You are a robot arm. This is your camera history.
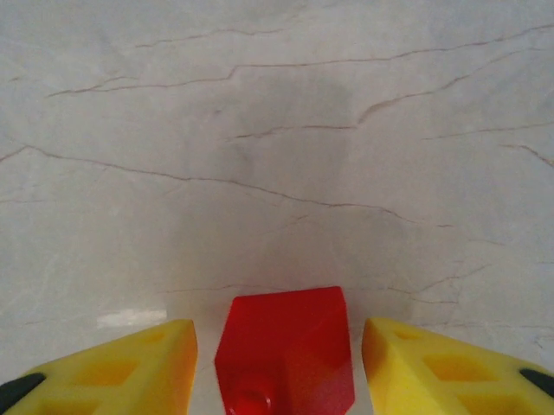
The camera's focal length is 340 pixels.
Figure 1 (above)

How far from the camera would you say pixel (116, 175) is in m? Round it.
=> 0.09 m
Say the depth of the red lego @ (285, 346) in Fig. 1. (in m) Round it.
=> 0.07 m
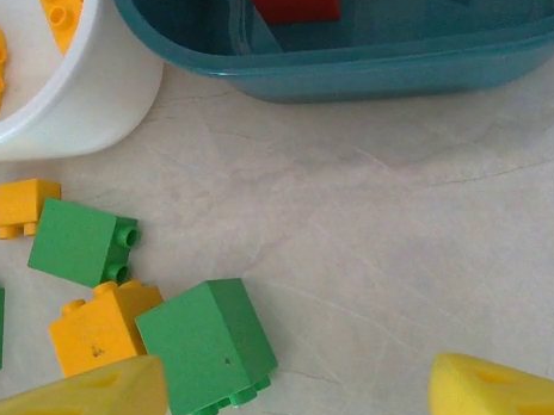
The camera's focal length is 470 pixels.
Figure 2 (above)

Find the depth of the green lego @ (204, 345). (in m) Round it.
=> 0.16 m
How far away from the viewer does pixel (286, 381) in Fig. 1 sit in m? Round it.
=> 0.07 m
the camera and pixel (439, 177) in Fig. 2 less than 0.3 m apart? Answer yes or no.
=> yes
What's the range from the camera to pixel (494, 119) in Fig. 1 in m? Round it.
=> 0.08 m
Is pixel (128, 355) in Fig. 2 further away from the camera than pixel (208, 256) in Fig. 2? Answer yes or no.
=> no
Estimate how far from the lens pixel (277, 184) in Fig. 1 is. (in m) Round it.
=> 0.09 m
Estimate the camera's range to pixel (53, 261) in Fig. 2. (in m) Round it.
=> 0.20 m
